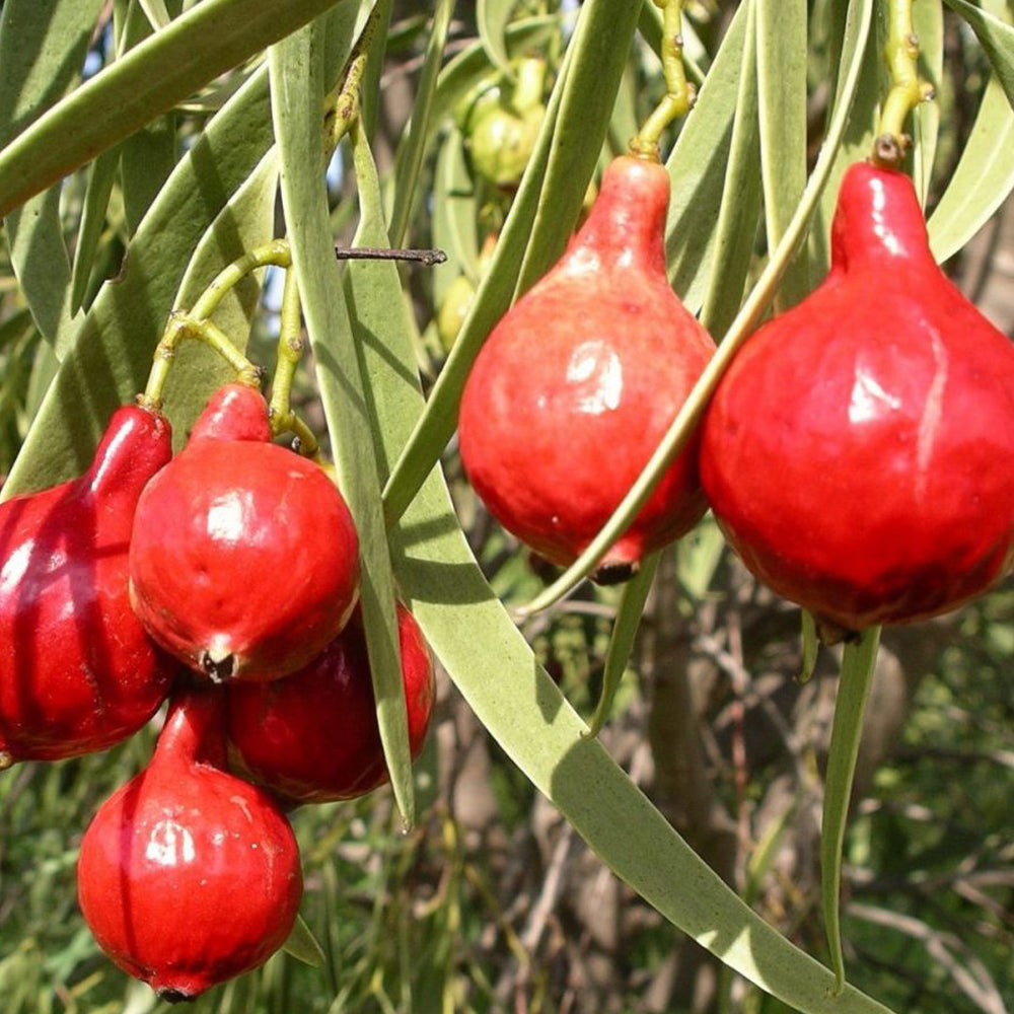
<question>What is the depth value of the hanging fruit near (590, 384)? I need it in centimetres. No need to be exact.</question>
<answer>around 16 centimetres</answer>
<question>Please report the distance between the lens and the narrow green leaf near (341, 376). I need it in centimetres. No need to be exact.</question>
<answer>around 18 centimetres</answer>
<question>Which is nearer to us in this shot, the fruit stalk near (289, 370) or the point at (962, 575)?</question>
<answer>the point at (962, 575)</answer>
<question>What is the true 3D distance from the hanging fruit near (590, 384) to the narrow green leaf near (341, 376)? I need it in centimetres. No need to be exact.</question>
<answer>around 3 centimetres</answer>
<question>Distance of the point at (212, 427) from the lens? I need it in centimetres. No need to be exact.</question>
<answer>around 19 centimetres</answer>
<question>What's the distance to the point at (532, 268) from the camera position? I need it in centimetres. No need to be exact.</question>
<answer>around 18 centimetres</answer>
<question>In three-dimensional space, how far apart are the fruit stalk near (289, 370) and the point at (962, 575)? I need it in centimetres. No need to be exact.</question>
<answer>around 6 centimetres</answer>
